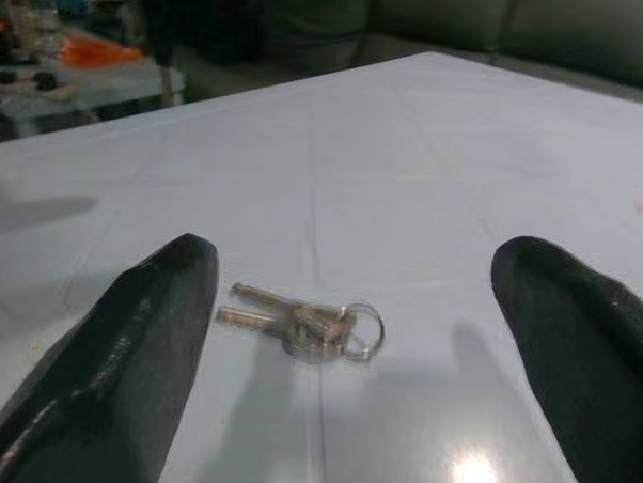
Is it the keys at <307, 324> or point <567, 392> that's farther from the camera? The keys at <307, 324>.
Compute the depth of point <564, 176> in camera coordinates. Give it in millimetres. 354 mm.
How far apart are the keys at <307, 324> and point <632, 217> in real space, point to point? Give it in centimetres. 26.4 cm.
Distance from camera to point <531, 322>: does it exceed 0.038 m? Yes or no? Yes.
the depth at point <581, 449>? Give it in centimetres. 7.2 cm.
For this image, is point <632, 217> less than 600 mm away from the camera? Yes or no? Yes.
